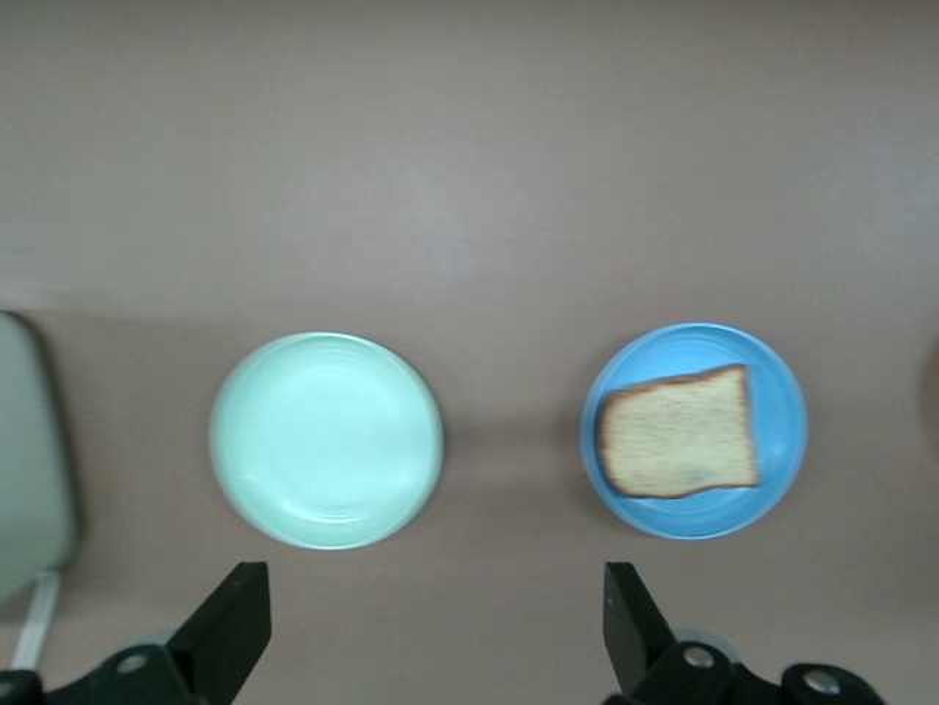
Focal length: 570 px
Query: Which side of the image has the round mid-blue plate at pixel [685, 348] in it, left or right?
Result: right
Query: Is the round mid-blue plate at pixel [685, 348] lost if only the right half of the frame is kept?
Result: no
